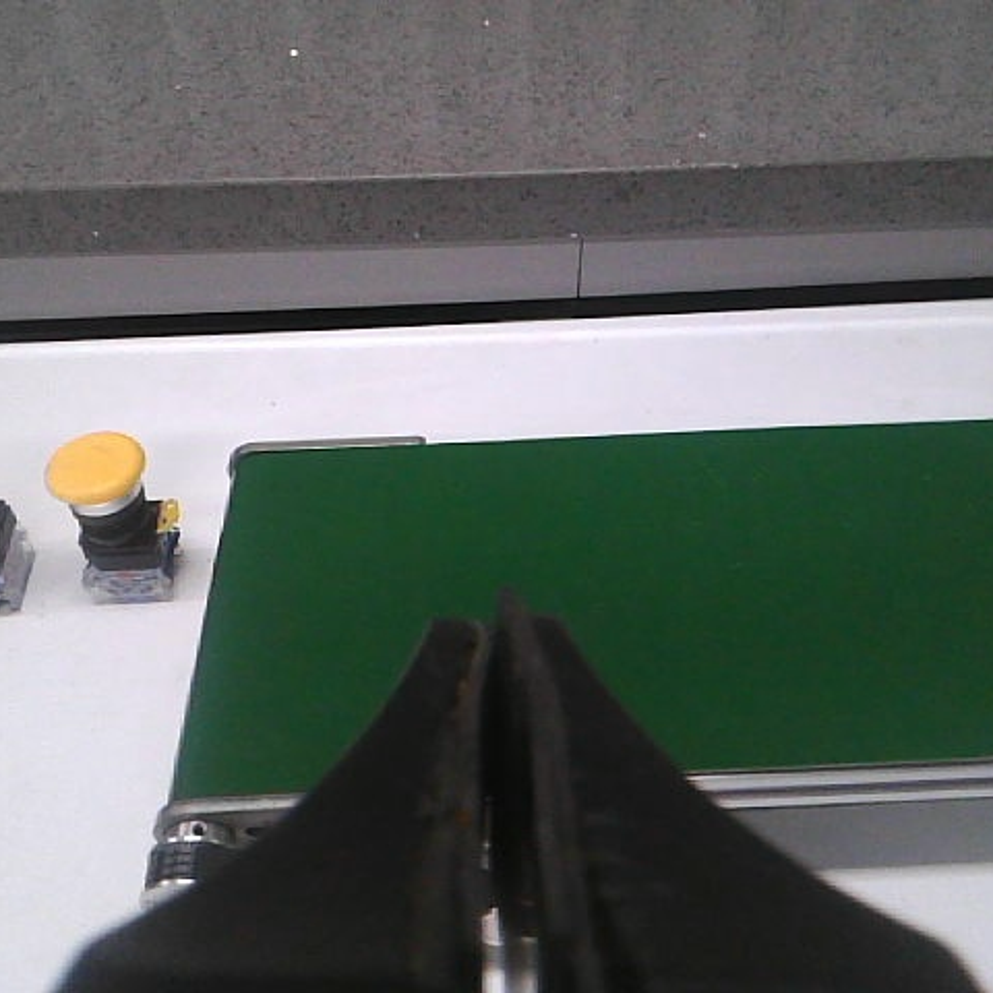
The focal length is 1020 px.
Question: From the wrist camera view, is the yellow button on the gripper's left side? (yes/no)
Answer: yes

Question: What forward distance along the gripper's axis separates the fingertips from the yellow button?
Answer: roughly 27.8 centimetres

